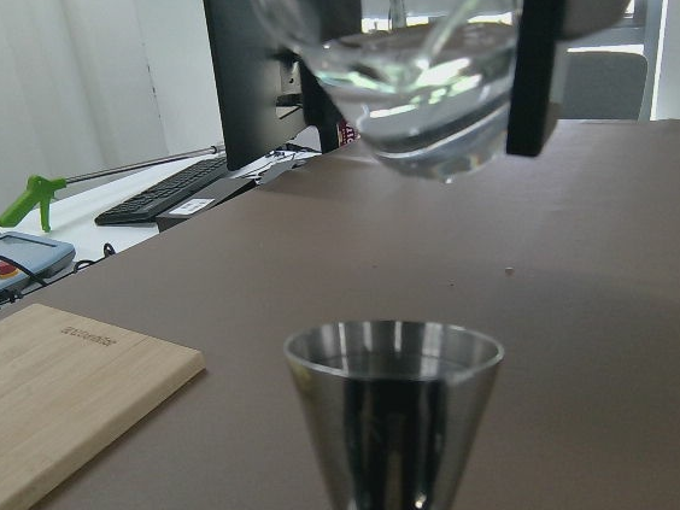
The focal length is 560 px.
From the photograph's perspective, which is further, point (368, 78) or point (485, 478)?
point (485, 478)

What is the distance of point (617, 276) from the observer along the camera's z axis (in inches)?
21.55

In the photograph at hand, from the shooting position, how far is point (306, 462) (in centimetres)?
36.5

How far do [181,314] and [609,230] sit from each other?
19.18 inches

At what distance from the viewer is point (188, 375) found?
0.458m

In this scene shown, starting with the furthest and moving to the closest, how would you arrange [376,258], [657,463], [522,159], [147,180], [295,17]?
[147,180] → [522,159] → [376,258] → [657,463] → [295,17]

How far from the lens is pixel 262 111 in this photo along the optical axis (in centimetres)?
103.3

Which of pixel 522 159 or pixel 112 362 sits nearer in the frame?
pixel 112 362

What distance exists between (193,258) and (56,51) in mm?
2128

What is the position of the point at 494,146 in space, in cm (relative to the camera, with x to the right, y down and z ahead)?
(3.6, -2.5, 13.0)

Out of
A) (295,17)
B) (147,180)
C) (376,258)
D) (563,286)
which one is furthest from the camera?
(147,180)

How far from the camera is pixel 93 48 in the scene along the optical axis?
7.584 ft

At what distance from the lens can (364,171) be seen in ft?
3.230

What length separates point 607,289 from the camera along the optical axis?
1.732 feet

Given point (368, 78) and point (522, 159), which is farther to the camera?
point (522, 159)

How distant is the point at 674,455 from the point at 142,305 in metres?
0.489

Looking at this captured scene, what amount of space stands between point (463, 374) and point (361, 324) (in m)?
0.043

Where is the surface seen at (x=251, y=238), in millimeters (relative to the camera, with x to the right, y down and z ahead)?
(-118, -22, 745)

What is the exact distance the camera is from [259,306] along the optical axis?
0.566 meters

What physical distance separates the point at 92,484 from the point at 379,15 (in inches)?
14.42

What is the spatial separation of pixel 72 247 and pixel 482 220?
709 millimetres

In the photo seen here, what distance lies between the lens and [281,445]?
0.382 m

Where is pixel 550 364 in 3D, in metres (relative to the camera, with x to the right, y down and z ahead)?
(0.163, 0.085, 0.433)
